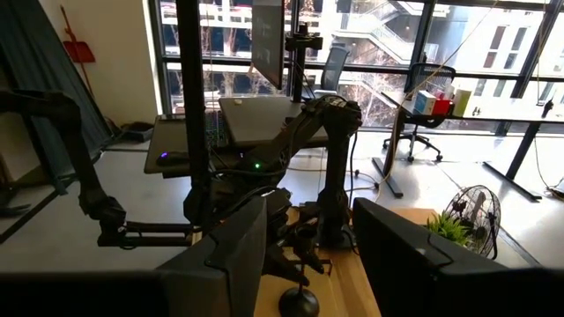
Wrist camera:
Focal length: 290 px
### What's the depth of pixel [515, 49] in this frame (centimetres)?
377.9

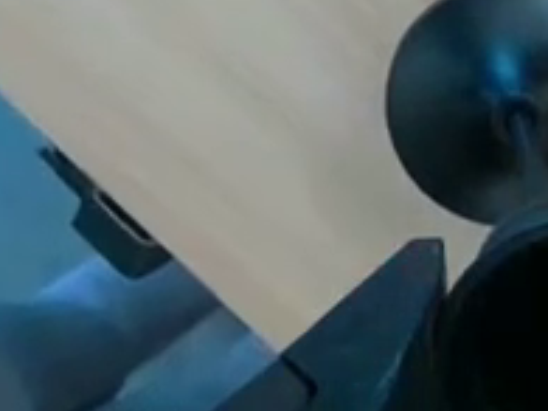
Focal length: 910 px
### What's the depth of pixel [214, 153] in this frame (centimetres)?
32.7

